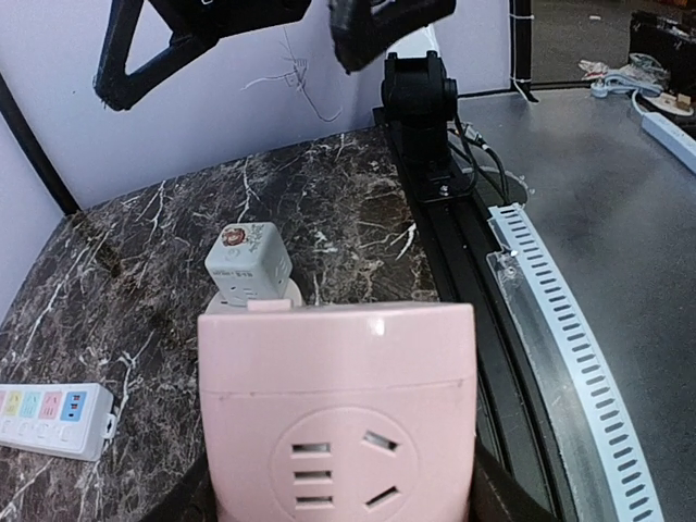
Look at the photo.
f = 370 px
Depth reading at the white cube socket (centimeters)? Digits only. It may not be in the frame, in which case answer "can't see it".
=> 29.8
Order the spot at [591, 61] and the spot at [665, 239] by distance to the camera: which is closest?
=> spot at [665, 239]
